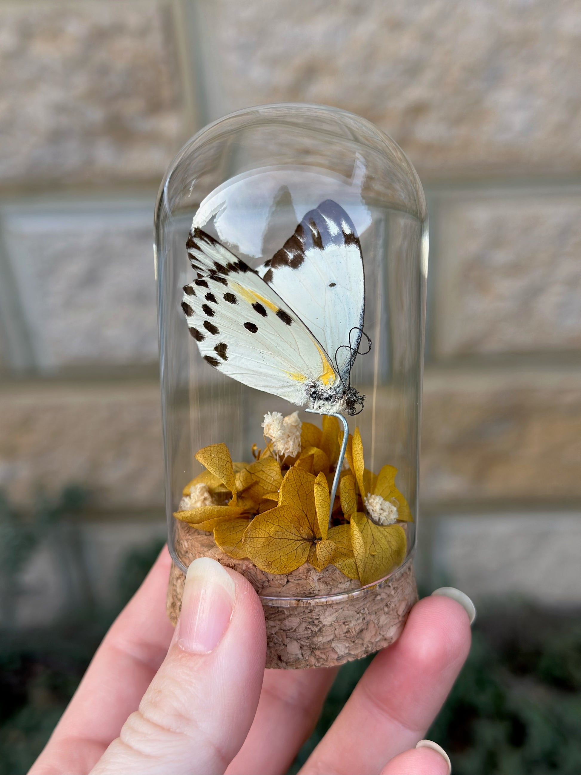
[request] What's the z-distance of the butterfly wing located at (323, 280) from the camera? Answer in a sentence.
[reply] The distance between the camera and the butterfly wing located at (323, 280) comes out to 16.5 cm.
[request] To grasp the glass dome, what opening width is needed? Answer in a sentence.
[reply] To grasp the glass dome, the gripper must open about 5.0 cm.
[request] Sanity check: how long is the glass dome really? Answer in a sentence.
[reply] Based on the photo, the length of the glass dome is estimated at 9.5 cm.
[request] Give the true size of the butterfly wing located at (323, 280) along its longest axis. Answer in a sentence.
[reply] End to end, the butterfly wing located at (323, 280) spans about 3.2 cm.
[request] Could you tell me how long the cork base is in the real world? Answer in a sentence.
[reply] At full length, the cork base measures close to 4.1 cm.
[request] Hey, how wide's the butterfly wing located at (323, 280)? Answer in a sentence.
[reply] Width-wise, the butterfly wing located at (323, 280) comes in at 1.7 cm.
